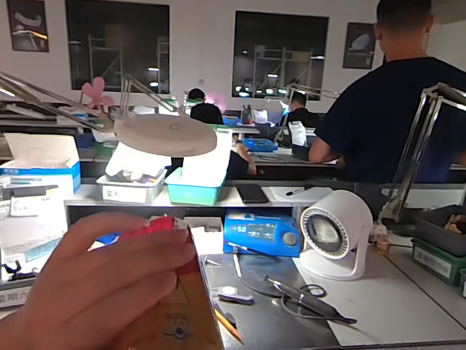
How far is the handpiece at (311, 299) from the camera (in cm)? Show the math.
Opposite edges: (266, 276), (353, 324)
Actual span ≈ 22.5 cm
Span in pixels = √((353 - 266)² + (324 - 276)²) = 99 px
Focal length ≈ 340 px
Distance from the camera = focal length × actual span / span in pixels = 340 × 22.5 / 99 = 77.3 cm
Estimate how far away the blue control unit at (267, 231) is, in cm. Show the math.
Opposite edges: (223, 231), (300, 237)
Actual span ≈ 24.1 cm
Span in pixels = √((300 - 223)² + (237 - 231)²) = 77 px
Distance from the camera = focal length × actual span / span in pixels = 340 × 24.1 / 77 = 106.4 cm
